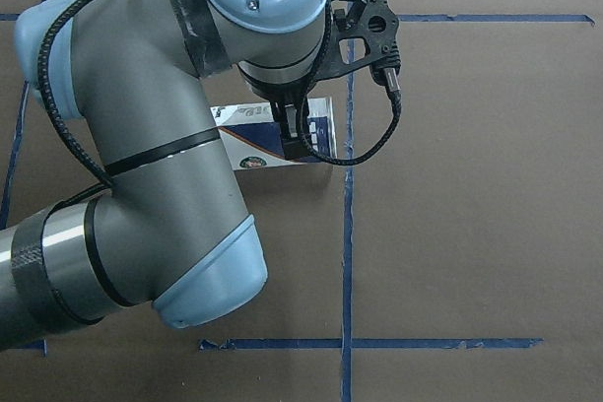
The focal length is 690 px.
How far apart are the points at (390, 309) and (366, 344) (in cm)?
4.6
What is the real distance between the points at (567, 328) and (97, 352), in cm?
51.6
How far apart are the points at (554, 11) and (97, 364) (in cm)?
68.8
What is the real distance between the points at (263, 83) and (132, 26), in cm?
15.8
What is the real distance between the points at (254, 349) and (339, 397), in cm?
10.5
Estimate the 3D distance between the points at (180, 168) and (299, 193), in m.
0.408
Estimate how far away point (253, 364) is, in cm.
74.5
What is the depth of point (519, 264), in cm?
78.8
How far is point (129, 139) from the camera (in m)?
0.413
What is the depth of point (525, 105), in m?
0.856
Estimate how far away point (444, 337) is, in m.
0.760
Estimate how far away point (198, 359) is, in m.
0.751
